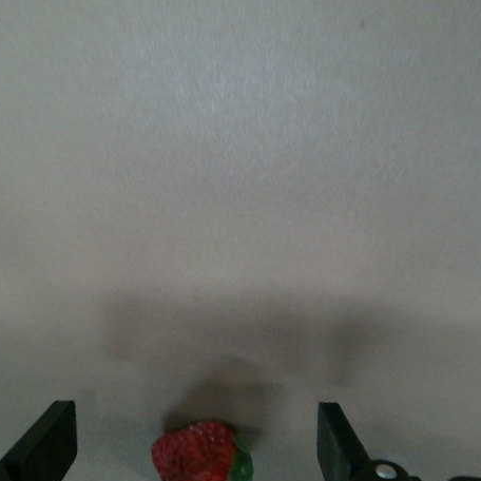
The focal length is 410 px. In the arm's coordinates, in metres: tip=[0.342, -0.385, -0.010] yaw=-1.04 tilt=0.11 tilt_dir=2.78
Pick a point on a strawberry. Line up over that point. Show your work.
Strawberry: pixel (205, 468)
Where the gripper would land: (198, 411)
Offset right in the picture: about 0.007 m
Offset up in the picture: about -0.004 m
Picture right, in the arm's axes = (cos(yaw), sin(yaw)) = (cos(-1.04), sin(-1.04)) = (0.506, -0.862)
Picture up, in the arm's axes = (-sin(yaw), cos(yaw)) = (0.862, 0.506)
Move = offset right * picture right + offset up * picture up = 0.007 * (0.506, -0.862) + (-0.004) * (0.862, 0.506) = (0.000, -0.008) m
Target = tip + move = (0.342, -0.385) + (0.000, -0.008) = (0.342, -0.393) m
Distance to move = sqrt(0.000^2 + (-0.008)^2) = 0.008 m
Lined up before moving (within 0.02 m)? 0.008 < 0.02, so yes
